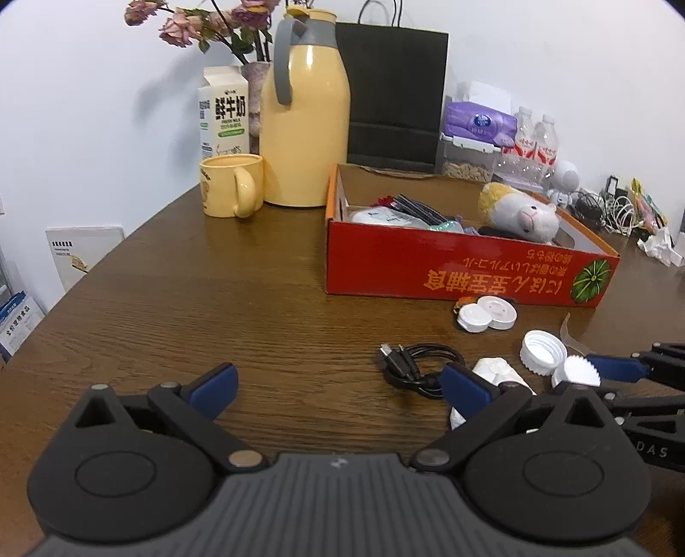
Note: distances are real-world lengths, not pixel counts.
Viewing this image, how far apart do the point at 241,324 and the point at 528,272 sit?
0.26 metres

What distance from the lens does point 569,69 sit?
0.48 meters

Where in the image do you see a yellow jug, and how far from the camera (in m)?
[306, 124], 0.401 m

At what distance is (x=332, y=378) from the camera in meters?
0.20

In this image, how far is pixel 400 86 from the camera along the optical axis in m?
0.48

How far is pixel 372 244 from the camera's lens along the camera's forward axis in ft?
0.82

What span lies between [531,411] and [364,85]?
571 millimetres

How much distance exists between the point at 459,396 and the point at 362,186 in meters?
0.38

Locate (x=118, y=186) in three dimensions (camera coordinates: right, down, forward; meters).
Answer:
(-0.614, -0.278, 0.700)

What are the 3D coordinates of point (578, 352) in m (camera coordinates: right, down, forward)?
(0.217, 0.060, 0.227)

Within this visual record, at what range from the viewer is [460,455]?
0.199ft

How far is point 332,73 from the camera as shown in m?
0.38

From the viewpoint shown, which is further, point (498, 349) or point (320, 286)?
point (320, 286)

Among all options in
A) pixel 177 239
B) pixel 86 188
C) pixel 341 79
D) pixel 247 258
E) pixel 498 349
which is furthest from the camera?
pixel 86 188

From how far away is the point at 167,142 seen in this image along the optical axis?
25.32 inches

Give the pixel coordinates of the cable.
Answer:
(412, 366)

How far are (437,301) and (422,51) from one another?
45.6 cm

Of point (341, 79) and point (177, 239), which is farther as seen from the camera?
point (341, 79)

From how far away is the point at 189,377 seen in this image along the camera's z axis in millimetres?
194
